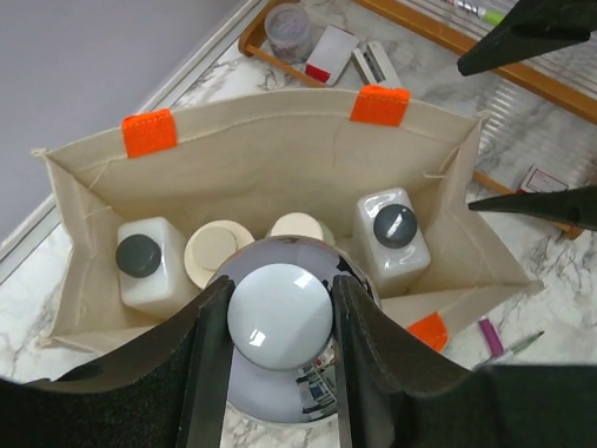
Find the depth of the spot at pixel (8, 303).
57 cm

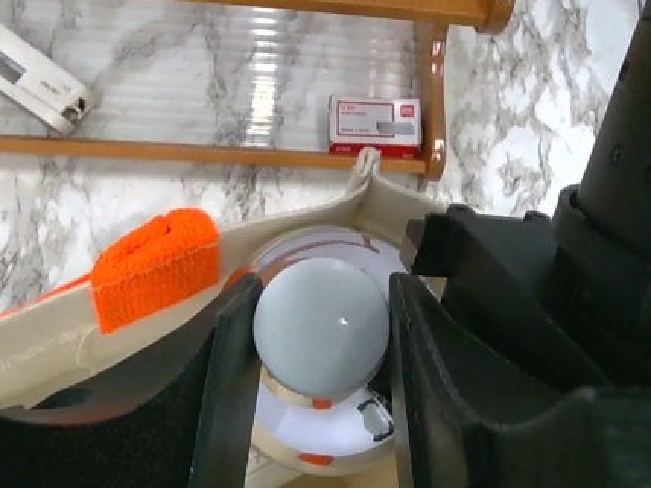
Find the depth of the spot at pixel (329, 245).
17 cm

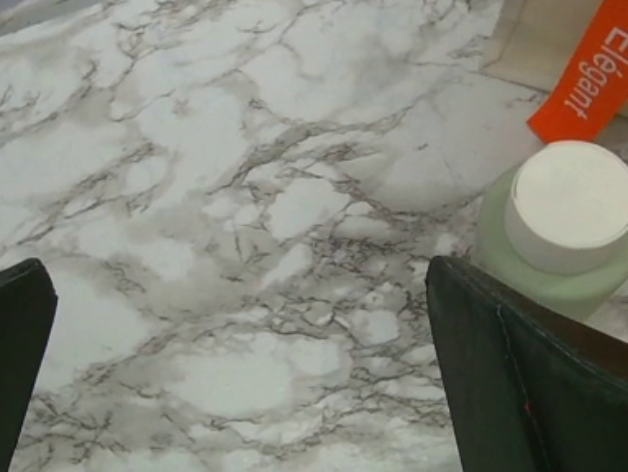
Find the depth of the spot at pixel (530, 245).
27 cm

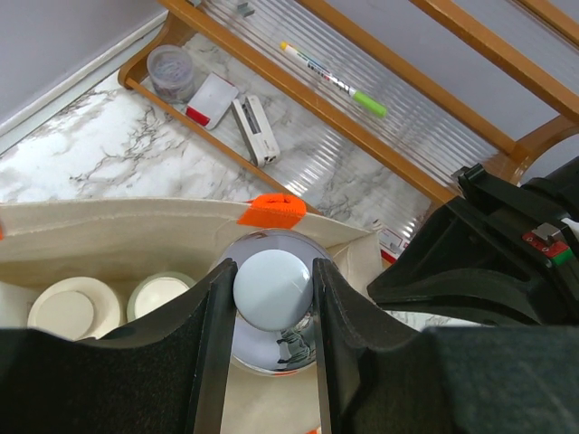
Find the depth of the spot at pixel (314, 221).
26 cm

